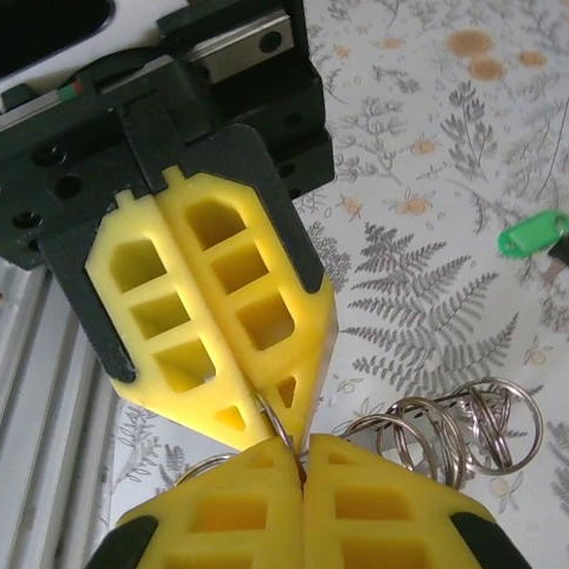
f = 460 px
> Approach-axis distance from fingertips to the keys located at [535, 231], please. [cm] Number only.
20.4
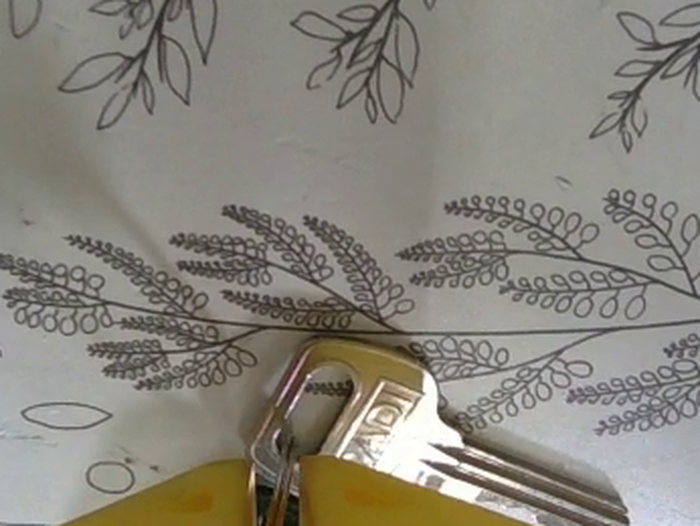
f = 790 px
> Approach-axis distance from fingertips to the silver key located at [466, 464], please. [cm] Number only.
0.9
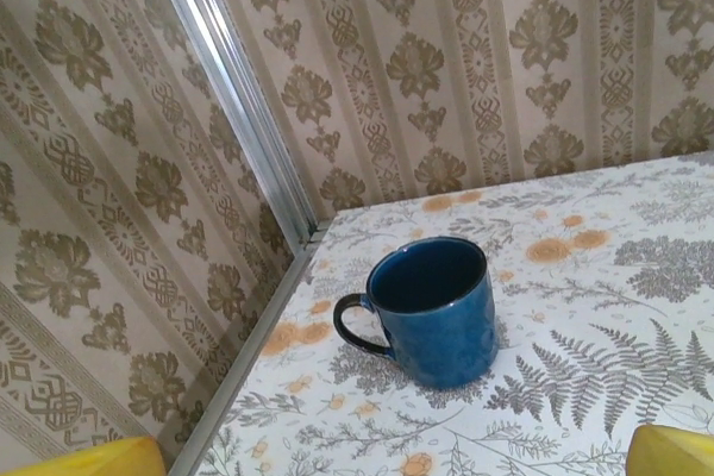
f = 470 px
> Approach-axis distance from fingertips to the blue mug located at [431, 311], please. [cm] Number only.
19.3
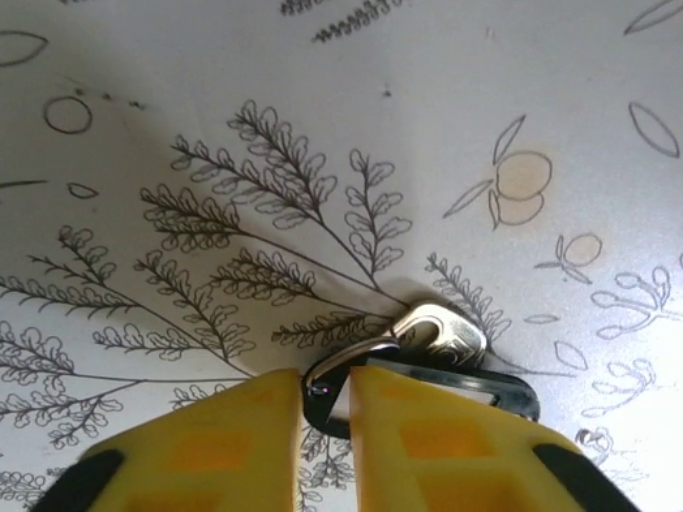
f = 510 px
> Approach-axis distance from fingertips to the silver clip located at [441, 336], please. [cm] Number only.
0.5
